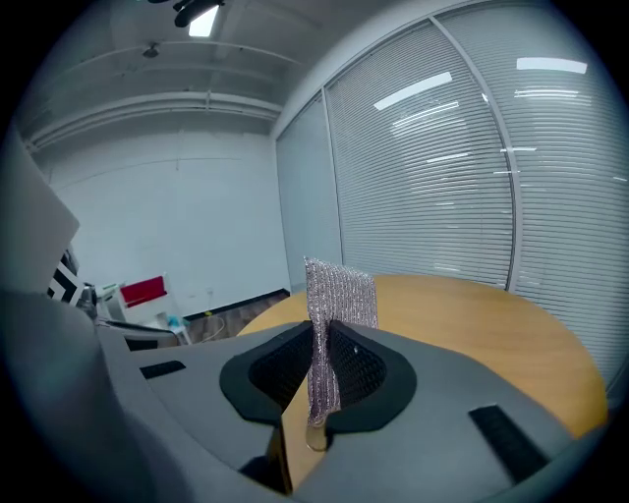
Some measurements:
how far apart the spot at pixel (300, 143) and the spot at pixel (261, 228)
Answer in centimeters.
120.3 centimeters
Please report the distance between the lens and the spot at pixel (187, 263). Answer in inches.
58.6 inches
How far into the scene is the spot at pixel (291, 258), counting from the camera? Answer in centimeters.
199.1 centimeters
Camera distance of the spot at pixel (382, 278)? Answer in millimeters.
736 millimeters
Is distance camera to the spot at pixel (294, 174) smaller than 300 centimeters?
yes
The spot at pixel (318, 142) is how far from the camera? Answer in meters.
1.199 meters
